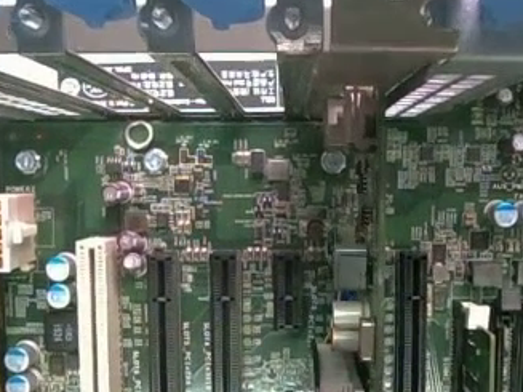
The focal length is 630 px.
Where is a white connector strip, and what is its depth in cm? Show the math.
Location: (96, 252)
Opposite edges: (79, 369), (120, 367)
Apparent size = √((120 − 79)² + (369 − 367)²) = 41 px
True size ≈ 1.3 cm
Distance from the camera = focal length × true size ÷ apparent size = 630 × 1.3 ÷ 41 = 20.0 cm
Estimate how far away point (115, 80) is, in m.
0.135
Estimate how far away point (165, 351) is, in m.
0.211
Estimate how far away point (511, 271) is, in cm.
21.3
